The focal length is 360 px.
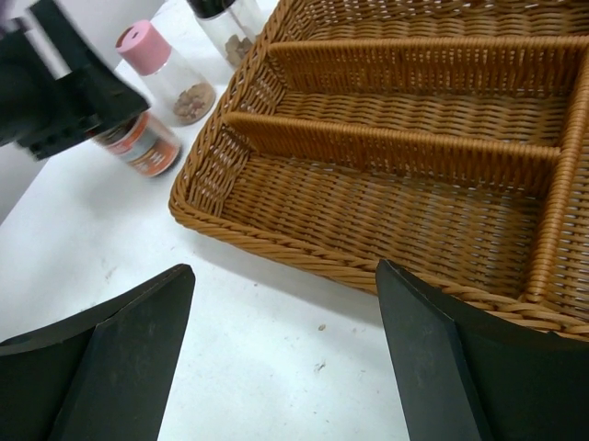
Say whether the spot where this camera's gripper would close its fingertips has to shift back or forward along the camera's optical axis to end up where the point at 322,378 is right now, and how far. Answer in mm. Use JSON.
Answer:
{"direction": "forward", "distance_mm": 103}

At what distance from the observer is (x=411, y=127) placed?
0.992 feet

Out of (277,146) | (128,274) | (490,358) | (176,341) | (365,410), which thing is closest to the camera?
(490,358)

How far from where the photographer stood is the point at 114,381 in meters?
0.085

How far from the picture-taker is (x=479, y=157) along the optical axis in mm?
223

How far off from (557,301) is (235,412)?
227 millimetres

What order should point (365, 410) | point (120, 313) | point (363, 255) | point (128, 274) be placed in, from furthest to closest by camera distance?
point (128, 274), point (363, 255), point (365, 410), point (120, 313)

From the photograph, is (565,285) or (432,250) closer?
(565,285)

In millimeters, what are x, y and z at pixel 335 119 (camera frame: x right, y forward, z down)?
(37, 343, -98)

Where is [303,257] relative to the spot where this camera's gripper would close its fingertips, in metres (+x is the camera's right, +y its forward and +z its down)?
(0.010, 0.079, 0.002)

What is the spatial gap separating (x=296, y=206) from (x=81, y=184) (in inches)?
13.57

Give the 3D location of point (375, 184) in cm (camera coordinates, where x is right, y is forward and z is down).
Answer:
(6.3, 29.0, -3.2)

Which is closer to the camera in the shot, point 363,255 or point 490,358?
point 490,358

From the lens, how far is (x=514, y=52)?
24.1cm

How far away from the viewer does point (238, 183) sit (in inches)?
13.76

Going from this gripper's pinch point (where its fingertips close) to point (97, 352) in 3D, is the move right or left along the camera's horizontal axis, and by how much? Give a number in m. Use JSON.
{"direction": "left", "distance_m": 0.038}

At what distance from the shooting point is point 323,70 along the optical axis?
33.6 centimetres

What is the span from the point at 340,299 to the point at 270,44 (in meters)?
0.245

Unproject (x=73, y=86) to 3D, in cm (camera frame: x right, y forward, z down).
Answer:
(-17.9, 28.7, -11.0)

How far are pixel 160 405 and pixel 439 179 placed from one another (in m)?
0.230

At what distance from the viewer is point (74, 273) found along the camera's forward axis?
41.3cm

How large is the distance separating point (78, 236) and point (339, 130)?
1.171 feet

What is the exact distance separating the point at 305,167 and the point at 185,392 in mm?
214

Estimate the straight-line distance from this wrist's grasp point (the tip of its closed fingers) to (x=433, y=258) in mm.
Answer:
140

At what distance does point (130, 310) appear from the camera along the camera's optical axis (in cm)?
9.4

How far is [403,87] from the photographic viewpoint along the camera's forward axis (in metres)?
0.311

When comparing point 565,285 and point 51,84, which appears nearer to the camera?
point 565,285
